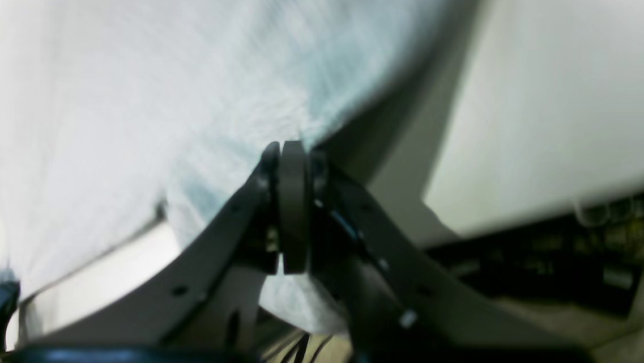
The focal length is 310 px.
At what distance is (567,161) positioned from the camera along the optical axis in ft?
0.369

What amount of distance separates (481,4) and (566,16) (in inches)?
1.17

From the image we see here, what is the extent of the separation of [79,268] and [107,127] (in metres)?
0.147

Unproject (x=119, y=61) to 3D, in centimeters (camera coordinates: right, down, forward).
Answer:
(-16.8, -9.9, 25.5)

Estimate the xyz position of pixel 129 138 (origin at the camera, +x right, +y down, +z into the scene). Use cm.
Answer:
(-15.7, -3.5, 25.3)

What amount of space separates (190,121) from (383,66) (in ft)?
0.472

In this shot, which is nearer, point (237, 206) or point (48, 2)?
point (237, 206)

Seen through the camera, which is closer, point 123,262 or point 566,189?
point 566,189

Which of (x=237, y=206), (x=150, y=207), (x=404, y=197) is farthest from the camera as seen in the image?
(x=150, y=207)

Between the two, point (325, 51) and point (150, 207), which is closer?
point (325, 51)

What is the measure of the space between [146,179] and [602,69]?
10.82 inches

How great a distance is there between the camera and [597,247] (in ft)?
0.358

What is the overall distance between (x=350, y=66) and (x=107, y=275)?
0.917 ft

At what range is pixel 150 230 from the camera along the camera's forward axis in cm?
24.1

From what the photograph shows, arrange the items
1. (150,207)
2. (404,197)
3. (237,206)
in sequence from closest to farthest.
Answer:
(237,206) < (404,197) < (150,207)

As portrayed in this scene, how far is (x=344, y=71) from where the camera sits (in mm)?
145

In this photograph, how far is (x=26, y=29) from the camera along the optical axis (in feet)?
1.134

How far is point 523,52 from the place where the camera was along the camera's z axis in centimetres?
11.8

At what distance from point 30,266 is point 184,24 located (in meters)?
0.361

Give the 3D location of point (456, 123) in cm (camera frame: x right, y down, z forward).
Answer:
(5.6, -2.4, 13.0)

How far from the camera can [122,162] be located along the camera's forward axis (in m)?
0.260

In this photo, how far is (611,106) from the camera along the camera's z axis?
0.106 metres

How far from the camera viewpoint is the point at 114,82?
0.858 ft
